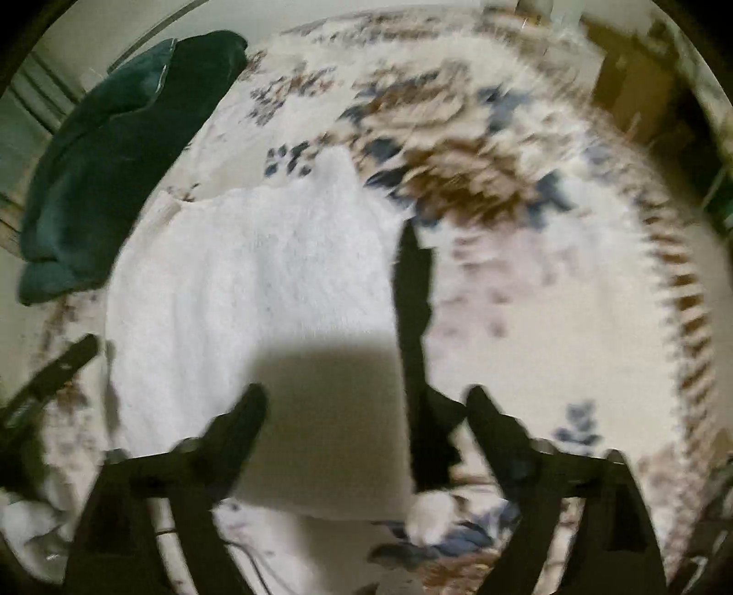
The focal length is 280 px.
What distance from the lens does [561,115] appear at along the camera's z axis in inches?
8.89

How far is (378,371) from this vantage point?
0.496ft

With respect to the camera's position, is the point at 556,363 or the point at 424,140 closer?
the point at 556,363

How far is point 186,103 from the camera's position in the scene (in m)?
0.38

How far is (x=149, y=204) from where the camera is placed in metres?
0.31

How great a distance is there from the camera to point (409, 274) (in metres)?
0.19

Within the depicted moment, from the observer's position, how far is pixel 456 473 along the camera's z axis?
0.471ft

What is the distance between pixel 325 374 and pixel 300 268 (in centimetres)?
6.9

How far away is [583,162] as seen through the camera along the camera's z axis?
0.20 metres

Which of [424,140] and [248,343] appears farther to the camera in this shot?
[424,140]

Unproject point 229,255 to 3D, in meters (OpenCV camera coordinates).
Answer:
(-0.107, -0.044, 0.201)

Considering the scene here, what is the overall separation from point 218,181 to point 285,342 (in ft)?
0.83

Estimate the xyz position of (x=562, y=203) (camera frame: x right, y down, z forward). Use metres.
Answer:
(0.171, -0.092, 0.187)

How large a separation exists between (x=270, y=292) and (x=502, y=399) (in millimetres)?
164

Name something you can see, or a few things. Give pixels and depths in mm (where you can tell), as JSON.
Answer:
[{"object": "black strip", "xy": [414, 330], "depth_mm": 177}, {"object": "green blanket", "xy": [114, 151]}, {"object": "white garment", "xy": [257, 284], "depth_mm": 185}]

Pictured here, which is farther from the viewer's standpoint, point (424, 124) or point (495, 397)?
point (424, 124)

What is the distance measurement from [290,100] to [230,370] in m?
0.39

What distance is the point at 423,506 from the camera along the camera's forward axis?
140mm
